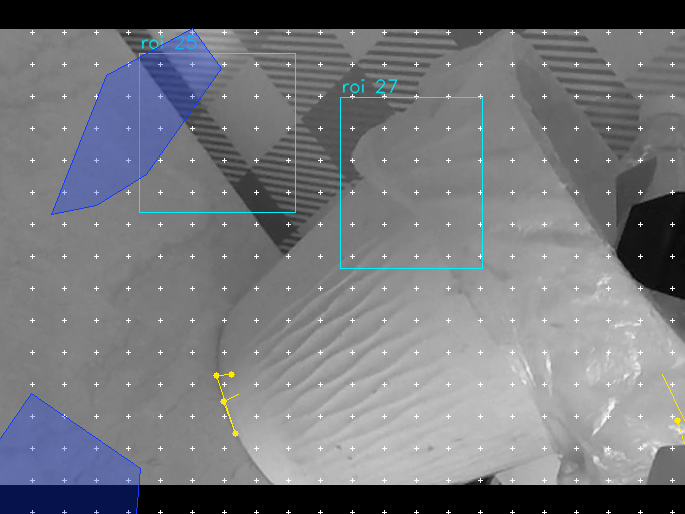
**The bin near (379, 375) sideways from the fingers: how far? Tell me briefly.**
Roughly 0.023 metres right for the bin near (379, 375).

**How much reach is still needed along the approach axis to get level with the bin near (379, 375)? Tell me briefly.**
Close to 0.227 metres.

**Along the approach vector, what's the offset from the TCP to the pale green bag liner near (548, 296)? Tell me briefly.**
Approximately 0.187 metres.

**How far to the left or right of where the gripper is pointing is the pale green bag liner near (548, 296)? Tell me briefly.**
Around 0.102 metres right.

